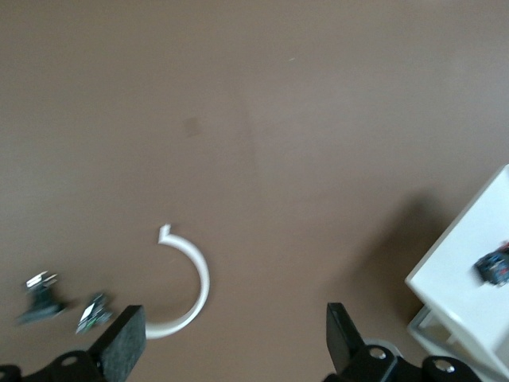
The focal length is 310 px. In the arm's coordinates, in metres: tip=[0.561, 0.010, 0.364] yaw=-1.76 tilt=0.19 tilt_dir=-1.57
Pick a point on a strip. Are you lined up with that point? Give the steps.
Strip: pixel (204, 283)
Spot straight below the gripper: (210, 221)
Offset right in the image ≈ -0.014 m
Offset up in the image ≈ -0.104 m
Image right, in the arm's axes = (cos(yaw), sin(yaw)) = (cos(-1.76), sin(-1.76)) = (-0.188, -0.982)
Image up, in the arm's axes = (-sin(yaw), cos(yaw)) = (0.982, -0.188)
Move = offset right × image right + offset up × image up = -0.014 × (-0.188, -0.982) + (-0.104) × (0.982, -0.188) = (-0.099, 0.033) m
New position = tip + move = (0.561, 0.010) + (-0.099, 0.033) = (0.462, 0.043) m
Distance to move = √((-0.099)² + 0.033²) = 0.104 m
Lined up (within 0.02 m)? 0.104 ≥ 0.02, so no
